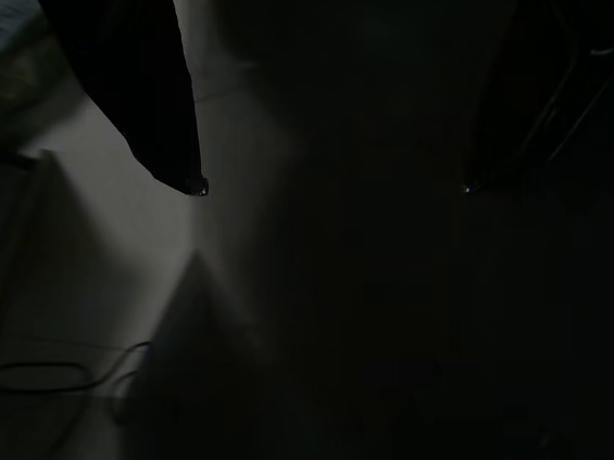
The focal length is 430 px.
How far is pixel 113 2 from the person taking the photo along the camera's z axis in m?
0.06

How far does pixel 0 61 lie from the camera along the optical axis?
342 millimetres

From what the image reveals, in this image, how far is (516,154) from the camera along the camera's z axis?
0.09 m

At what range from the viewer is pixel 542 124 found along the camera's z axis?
0.260 ft

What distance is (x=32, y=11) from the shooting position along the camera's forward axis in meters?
0.34

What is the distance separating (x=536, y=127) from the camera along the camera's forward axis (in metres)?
0.08
